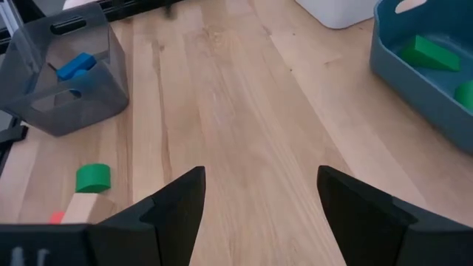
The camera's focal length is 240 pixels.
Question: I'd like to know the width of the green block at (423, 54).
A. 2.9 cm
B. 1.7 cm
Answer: A

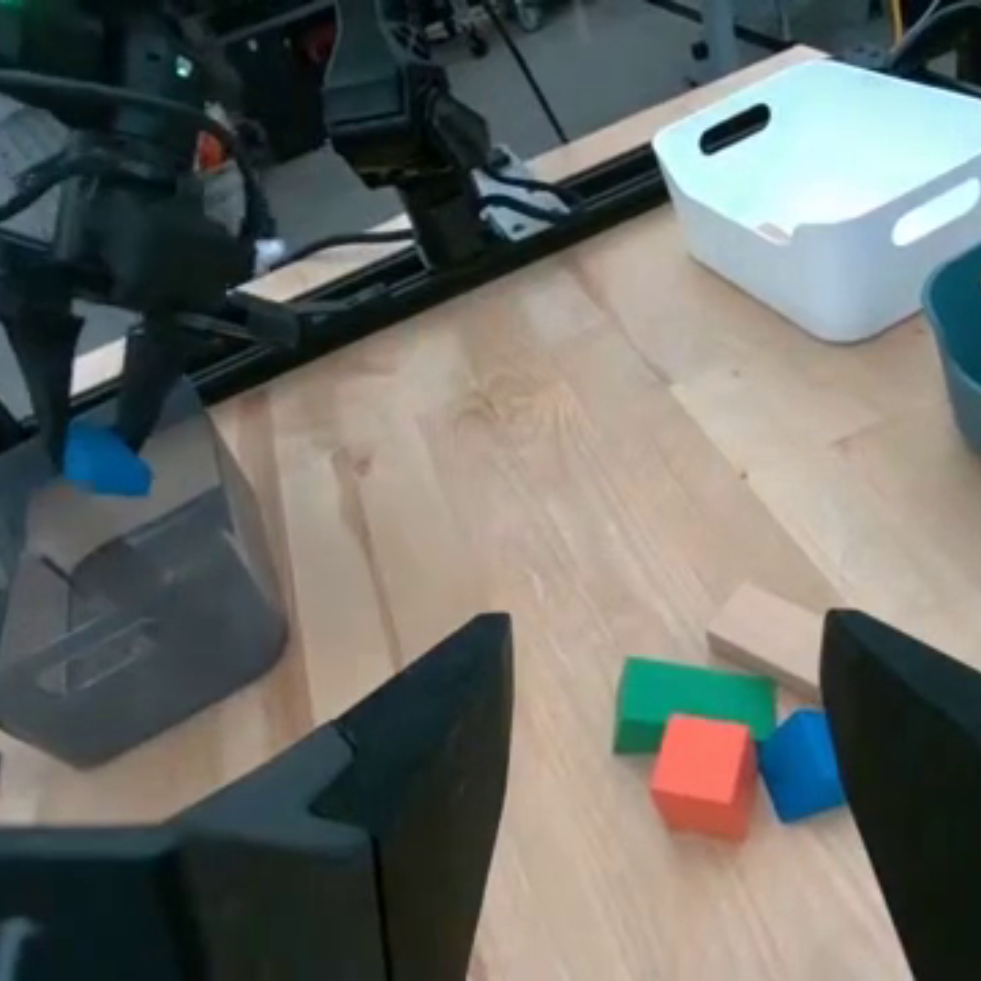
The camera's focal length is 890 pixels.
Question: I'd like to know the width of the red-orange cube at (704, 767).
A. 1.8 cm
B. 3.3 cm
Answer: B

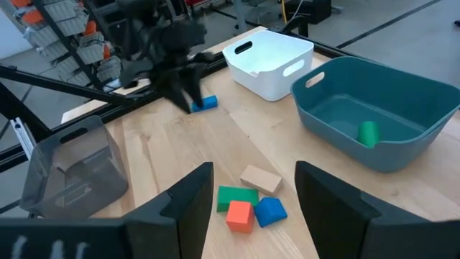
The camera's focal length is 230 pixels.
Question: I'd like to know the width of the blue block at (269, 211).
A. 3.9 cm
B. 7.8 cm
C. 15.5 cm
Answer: A

